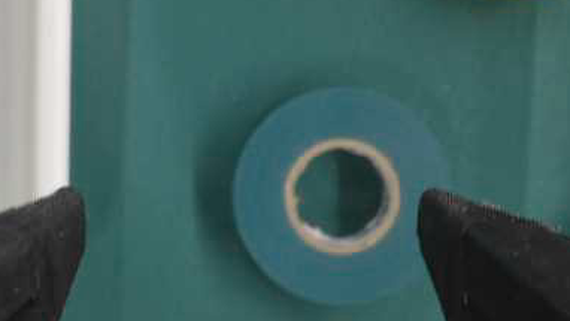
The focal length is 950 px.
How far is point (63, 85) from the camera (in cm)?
28.1
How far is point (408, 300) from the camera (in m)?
0.326
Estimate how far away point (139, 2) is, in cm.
31.8
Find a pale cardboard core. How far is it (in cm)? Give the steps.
Location: (354, 244)
Edges: (285, 206), (398, 187)
Size in the image = √((398 − 285)² + (206 − 187)²) = 115 px
Real size ≈ 3.7 cm
Distance from the camera = focal length × real size / size in the image = 950 × 3.7 / 115 = 30.6 cm
